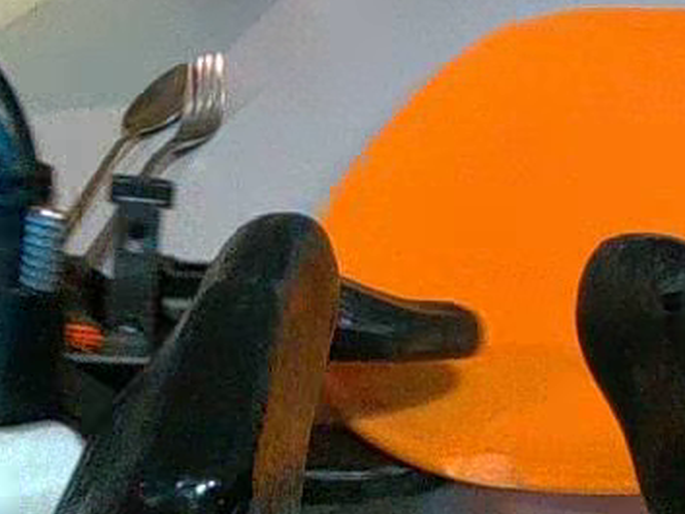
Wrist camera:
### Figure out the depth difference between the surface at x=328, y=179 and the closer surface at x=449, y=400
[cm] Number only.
11.5

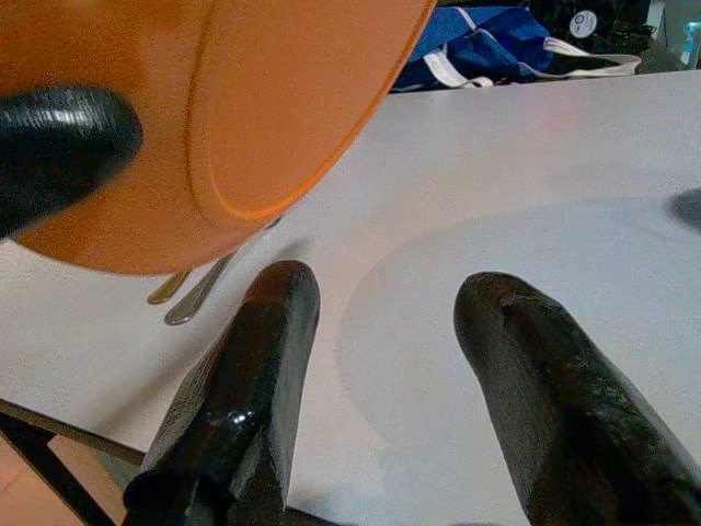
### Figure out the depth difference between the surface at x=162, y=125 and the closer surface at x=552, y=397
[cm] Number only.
3.7

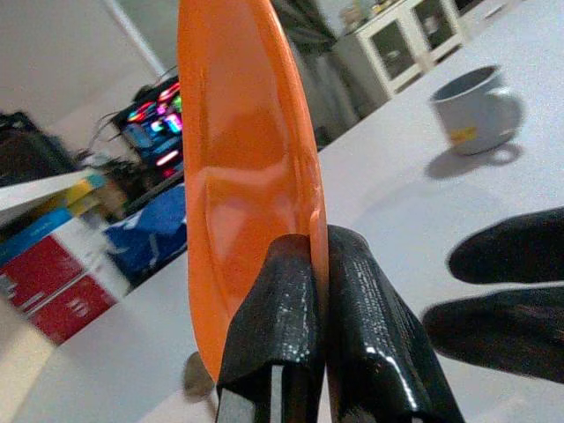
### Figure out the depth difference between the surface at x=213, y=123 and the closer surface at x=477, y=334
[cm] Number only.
6.3

